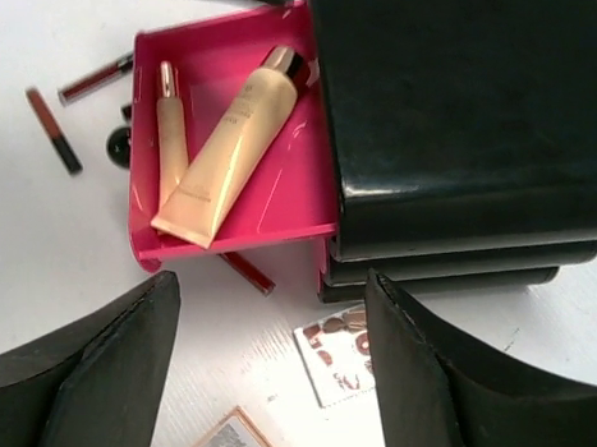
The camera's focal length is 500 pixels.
After going 100 mm forward, am I still short of the slimmer tube @ (x=170, y=119)? (yes/no)
=> yes
How far does the black box @ (x=472, y=92) sit to either side of the jaws (millimetres)?
=> right 111 mm
Distance of the beige tube @ (x=229, y=152) from the gripper fingertips (millimetres)?
=> about 176 mm
In the approach direction, what's the distance between the fingertips and the black box @ (x=472, y=92) (millimetres)?
=> about 166 mm
left or right of the jaws: the slimmer tube @ (x=170, y=119)
=> left
